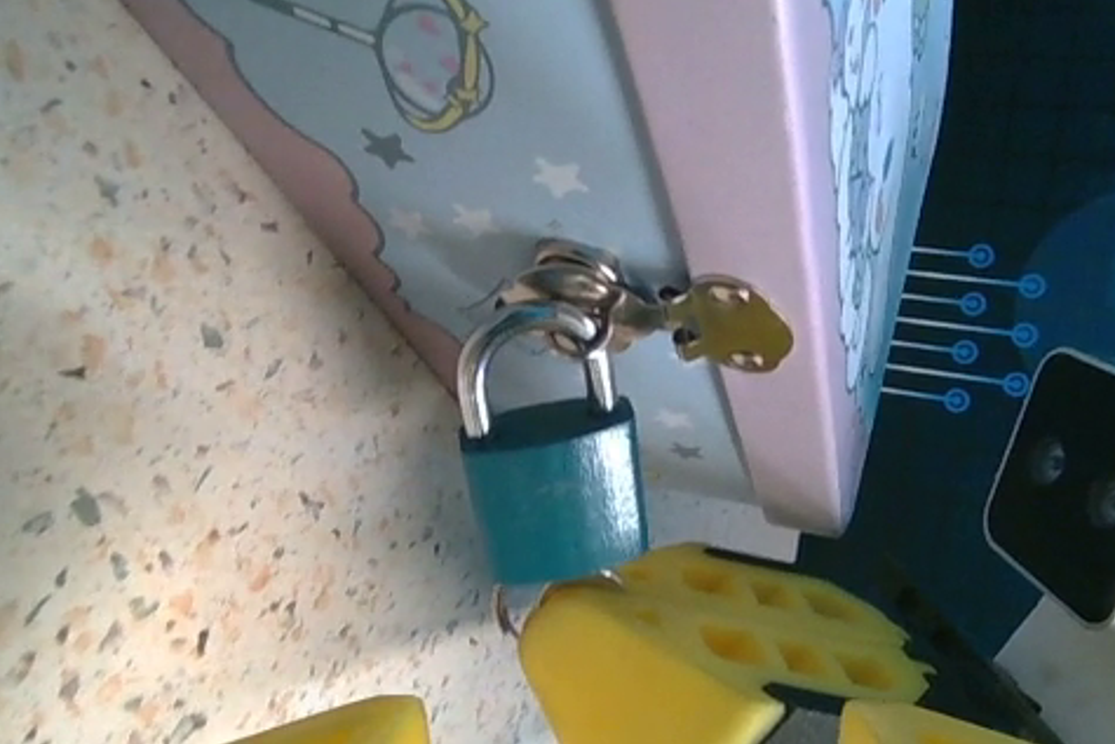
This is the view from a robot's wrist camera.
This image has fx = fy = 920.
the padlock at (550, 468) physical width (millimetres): 24
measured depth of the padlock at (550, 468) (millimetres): 124
